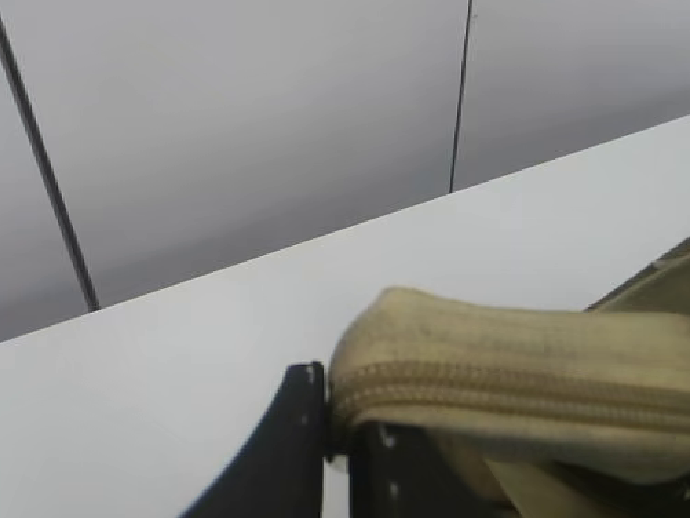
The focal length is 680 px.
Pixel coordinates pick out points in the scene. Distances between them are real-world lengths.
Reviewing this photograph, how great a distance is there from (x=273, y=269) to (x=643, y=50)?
449 millimetres

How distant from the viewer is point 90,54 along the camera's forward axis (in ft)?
1.448

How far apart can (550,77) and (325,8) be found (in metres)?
0.254

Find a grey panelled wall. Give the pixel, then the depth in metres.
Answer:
(226,95), 0.507 metres

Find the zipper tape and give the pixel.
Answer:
(532, 368)

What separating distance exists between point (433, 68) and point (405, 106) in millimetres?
40

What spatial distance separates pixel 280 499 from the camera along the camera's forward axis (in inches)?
3.06

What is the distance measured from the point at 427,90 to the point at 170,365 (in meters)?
0.328

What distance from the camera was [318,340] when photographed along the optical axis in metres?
0.441

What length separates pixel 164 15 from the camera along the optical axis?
17.68 inches

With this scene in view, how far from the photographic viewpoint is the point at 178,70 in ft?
1.565

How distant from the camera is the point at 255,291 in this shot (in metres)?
0.477

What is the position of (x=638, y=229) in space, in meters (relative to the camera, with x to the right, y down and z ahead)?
(0.219, -0.022, 0.517)

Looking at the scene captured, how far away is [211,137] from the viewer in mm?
523

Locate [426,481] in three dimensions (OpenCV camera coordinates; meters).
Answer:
(0.010, 0.026, 0.082)

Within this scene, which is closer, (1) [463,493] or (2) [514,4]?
(1) [463,493]

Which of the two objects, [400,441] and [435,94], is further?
[435,94]

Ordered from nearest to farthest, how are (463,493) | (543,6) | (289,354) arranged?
(463,493) → (289,354) → (543,6)

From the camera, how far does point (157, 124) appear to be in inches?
19.50
